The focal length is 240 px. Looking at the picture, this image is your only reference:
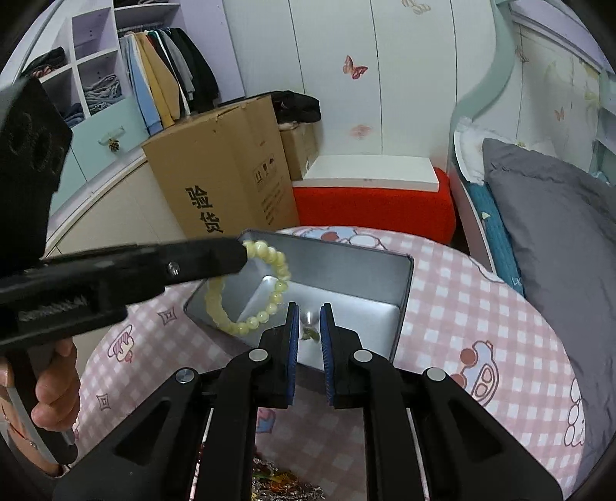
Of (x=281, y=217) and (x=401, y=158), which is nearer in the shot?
(x=281, y=217)

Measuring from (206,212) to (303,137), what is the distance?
580 mm

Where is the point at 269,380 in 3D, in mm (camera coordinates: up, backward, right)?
(-42, -69, -12)

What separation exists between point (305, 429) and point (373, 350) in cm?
8.2

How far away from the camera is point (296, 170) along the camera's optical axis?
1.058 metres

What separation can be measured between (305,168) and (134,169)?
78.6 cm

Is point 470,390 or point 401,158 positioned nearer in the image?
point 470,390

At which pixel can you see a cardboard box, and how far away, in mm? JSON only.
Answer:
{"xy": [220, 174], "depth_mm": 699}

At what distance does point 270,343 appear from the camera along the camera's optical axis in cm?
8.8

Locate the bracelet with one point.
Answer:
[246,305]

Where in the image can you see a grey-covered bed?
(558, 231)

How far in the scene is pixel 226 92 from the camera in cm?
105.6

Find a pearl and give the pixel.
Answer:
(309, 317)

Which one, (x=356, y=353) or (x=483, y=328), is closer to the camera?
(x=356, y=353)

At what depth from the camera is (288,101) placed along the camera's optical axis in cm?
87.5

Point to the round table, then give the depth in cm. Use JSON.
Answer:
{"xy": [481, 316], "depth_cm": 17.0}

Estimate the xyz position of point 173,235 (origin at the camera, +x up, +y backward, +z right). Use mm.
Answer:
(70, -961, -605)

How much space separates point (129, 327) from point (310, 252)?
244 millimetres

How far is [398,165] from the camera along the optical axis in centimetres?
107.0

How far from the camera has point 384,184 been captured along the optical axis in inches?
38.94

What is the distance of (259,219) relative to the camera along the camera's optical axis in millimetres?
825

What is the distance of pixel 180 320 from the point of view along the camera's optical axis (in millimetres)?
225
